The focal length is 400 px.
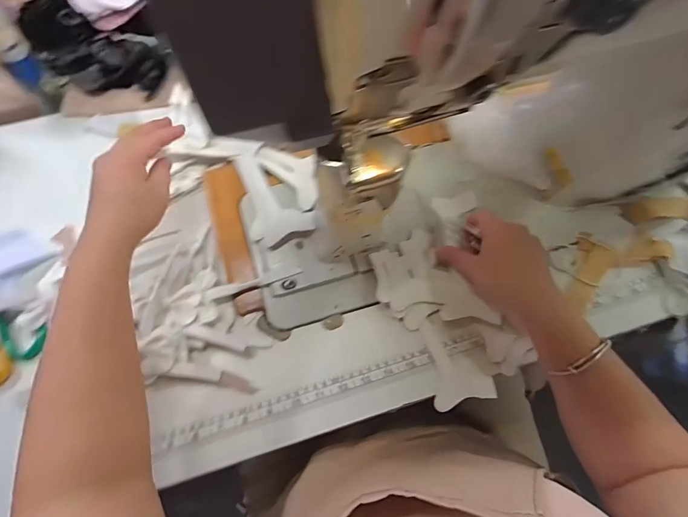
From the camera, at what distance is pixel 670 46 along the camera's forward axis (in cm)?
31.5

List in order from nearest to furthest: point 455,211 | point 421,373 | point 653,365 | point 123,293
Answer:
point 123,293 → point 421,373 → point 455,211 → point 653,365

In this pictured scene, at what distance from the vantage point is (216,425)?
0.407m

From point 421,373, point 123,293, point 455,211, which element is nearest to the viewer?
point 123,293

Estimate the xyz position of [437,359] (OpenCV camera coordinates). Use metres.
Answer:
(0.101, 0.110, 0.434)

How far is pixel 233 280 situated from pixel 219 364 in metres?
0.098

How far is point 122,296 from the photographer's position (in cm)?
33.7

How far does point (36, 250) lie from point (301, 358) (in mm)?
363

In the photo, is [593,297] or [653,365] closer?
[593,297]

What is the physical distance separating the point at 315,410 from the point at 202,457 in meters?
0.117

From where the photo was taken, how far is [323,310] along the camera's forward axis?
1.510ft

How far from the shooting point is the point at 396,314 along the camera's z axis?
1.473 ft

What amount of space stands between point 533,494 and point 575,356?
15.5cm

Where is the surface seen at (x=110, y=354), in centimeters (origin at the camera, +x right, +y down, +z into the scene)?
(-18.3, 7.5, 31.3)

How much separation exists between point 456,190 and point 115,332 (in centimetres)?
39.8

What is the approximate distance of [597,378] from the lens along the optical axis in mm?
362

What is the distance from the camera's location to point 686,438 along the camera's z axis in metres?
0.341

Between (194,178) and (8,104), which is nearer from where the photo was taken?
(194,178)

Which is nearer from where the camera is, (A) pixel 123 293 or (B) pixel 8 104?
(A) pixel 123 293

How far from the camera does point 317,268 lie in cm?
46.6

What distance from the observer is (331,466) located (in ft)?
1.197

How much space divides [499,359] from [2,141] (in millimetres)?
703

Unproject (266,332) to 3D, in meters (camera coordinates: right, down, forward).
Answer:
(-0.087, 0.082, 0.450)
